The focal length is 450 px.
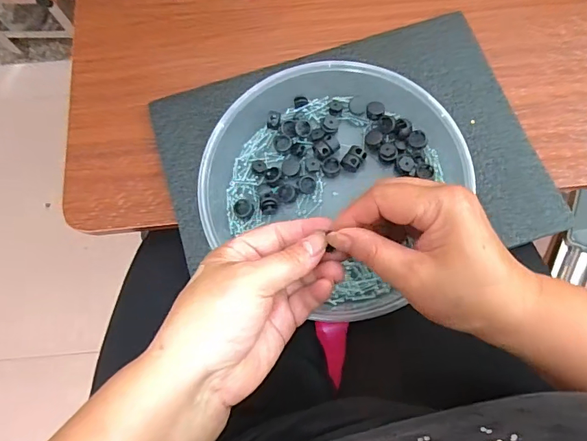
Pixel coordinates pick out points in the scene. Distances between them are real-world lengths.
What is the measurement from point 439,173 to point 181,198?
24.1 centimetres

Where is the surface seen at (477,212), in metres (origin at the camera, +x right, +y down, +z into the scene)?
(0.103, -0.005, 0.244)

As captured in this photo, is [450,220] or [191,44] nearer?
[450,220]

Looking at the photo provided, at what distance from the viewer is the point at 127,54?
1.624 ft

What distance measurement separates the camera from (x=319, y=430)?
30.5cm

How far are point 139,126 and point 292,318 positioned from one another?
283 millimetres

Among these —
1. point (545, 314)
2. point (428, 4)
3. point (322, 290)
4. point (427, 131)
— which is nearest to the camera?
point (545, 314)

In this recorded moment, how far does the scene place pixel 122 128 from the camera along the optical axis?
465 mm

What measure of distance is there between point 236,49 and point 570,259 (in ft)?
1.753

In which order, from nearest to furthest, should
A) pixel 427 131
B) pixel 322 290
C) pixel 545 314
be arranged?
pixel 545 314 < pixel 322 290 < pixel 427 131

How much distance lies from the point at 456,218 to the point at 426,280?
0.123 feet

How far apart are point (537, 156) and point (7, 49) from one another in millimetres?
1441

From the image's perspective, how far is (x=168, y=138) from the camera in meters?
0.450

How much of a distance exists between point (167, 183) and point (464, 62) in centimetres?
32.7

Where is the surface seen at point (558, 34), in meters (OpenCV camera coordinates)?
(0.287, -0.202, 0.466)

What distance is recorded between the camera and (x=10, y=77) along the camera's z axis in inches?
51.02

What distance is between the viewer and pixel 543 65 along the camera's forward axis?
45.2 cm

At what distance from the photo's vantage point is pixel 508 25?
1.553 ft

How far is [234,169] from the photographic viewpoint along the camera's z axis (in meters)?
0.424

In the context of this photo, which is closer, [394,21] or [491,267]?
[491,267]

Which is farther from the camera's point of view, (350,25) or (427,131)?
(350,25)

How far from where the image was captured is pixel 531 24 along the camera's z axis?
0.471 metres

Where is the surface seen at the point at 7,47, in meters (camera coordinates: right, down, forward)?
(-0.794, -0.481, 1.278)
